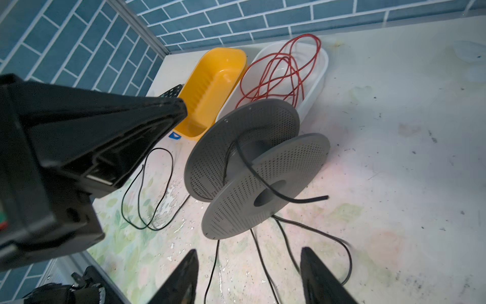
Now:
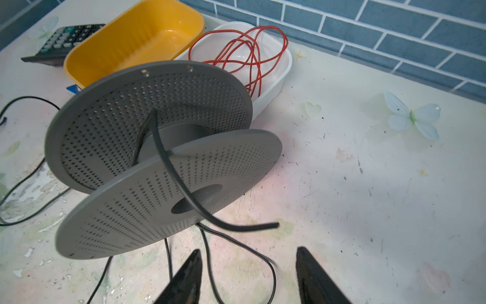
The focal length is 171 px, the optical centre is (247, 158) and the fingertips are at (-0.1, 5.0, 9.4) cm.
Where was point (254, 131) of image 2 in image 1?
[303, 136]
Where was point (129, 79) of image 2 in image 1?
[219, 127]
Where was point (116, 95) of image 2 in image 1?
[213, 138]
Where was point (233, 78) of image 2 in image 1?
[278, 101]
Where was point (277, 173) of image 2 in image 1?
[335, 163]
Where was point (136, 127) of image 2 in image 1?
[223, 153]
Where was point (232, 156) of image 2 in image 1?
[288, 157]
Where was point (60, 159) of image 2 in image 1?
[190, 181]
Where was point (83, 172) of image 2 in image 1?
[199, 187]
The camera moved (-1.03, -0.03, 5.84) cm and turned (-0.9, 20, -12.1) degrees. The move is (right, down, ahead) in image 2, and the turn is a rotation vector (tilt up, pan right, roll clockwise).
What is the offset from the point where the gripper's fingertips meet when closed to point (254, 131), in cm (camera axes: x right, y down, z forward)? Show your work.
Same point in image 1: (303, 136)
Lens distortion: small
Without the rotation = (303, 136) rotated by (0.9, -20, 12.1) degrees = (245, 140)
Shift in x = 245 - 254 = -9 px, too small to triangulate
Depth by eye ~ 11.8 cm
Right of the camera = (x - centre x) * depth / focal length = (254 - 247) * 11.8 / 171 = 0.5 cm
Down from the camera = (y - centre y) * depth / focal length = (131 - 158) * 11.8 / 171 = -1.9 cm
Offset = (right, down, depth) - fingertips = (0.5, -1.9, 11.8) - (-0.1, 5.0, 9.4) = (0.6, -6.9, 2.4) cm
Between the fingers? no
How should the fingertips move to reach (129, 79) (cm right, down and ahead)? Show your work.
Same point in image 1: (219, 127)
Lens distortion: small
Without the rotation = (219, 127) rotated by (0.9, -20, 12.1) degrees = (160, 108)
Shift in x = 160 - 129 = 31 px
Pixels from centre = 160 - 247 = -87 px
Depth = (focal length * move right - pixels from centre * move ahead) / shift = (171 * (-1.03) - (-87) * 5.84) / 31 = (-176.13 - (-508.08)) / 31 = 331.95 / 31 = 10.7 cm
Right of the camera ~ -7.3 cm
Down from the camera ~ -4.6 cm
Offset = (right, down, depth) - fingertips = (-7.3, -4.6, 10.7) - (-0.1, 5.0, 9.4) = (-7.2, -9.6, 1.3) cm
Between the fingers? no
